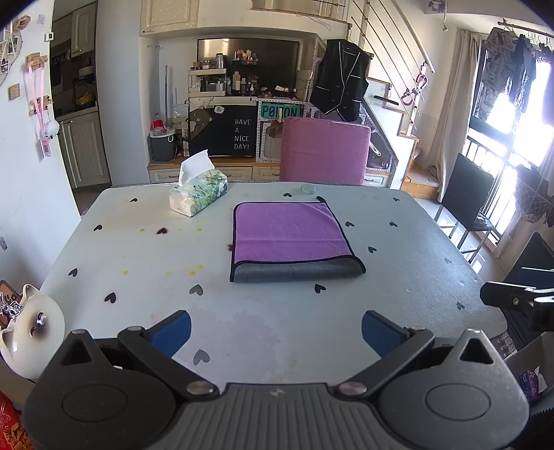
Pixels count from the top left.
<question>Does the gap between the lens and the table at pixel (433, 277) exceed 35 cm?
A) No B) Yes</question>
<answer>B</answer>
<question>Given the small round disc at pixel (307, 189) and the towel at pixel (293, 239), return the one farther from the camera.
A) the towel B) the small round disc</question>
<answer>B</answer>
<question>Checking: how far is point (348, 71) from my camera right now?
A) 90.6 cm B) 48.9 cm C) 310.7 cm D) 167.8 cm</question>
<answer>D</answer>
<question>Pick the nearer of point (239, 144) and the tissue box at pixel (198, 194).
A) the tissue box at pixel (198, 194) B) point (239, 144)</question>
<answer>A</answer>
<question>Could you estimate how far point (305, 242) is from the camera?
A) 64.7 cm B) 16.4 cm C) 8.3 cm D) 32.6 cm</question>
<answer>A</answer>
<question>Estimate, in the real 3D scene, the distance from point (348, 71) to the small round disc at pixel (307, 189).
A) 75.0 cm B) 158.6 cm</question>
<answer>B</answer>
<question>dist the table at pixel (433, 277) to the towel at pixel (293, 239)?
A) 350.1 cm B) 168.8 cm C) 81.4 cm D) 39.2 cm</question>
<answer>D</answer>
